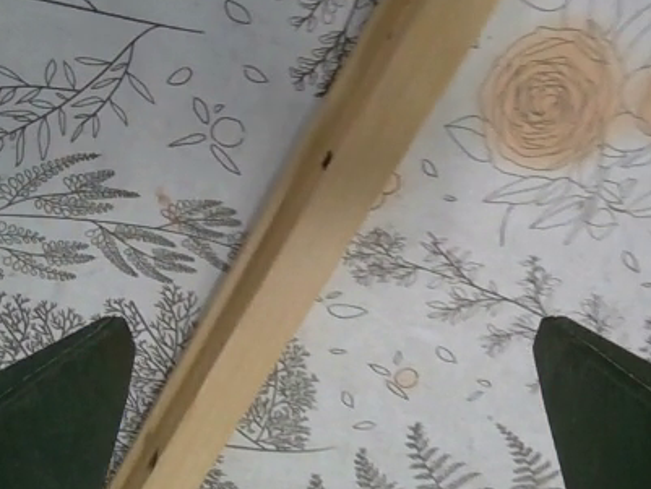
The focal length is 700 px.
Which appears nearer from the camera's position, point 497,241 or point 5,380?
point 5,380

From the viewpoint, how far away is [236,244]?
0.19 m

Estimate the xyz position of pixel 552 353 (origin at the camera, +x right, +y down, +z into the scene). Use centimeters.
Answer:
(4.5, 2.2, 13.8)

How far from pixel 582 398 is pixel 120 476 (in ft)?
0.51

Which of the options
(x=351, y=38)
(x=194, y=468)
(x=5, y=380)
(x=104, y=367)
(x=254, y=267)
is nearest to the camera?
(x=5, y=380)

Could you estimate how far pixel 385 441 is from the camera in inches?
8.92

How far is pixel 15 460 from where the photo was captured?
0.320ft

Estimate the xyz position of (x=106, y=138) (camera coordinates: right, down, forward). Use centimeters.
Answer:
(-5.4, -2.6, 17.4)

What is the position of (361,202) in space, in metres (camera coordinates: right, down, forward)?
(0.010, -0.011, 0.188)

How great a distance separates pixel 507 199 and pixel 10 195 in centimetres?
13.1

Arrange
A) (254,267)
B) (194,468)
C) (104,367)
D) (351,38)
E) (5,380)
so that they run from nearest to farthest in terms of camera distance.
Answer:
(5,380) < (104,367) < (351,38) < (254,267) < (194,468)

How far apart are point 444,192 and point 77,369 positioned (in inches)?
4.30

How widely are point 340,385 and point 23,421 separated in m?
0.13

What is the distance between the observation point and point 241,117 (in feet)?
0.58

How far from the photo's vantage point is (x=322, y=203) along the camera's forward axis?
18.7cm

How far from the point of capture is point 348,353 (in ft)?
0.69

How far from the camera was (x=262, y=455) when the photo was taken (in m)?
0.22

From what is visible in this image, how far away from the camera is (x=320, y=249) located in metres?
0.19

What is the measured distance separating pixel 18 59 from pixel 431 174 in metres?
0.11

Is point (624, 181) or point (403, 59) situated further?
point (624, 181)

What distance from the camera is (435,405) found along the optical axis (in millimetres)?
223

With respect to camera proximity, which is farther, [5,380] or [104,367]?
[104,367]

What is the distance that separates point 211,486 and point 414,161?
12.4 cm
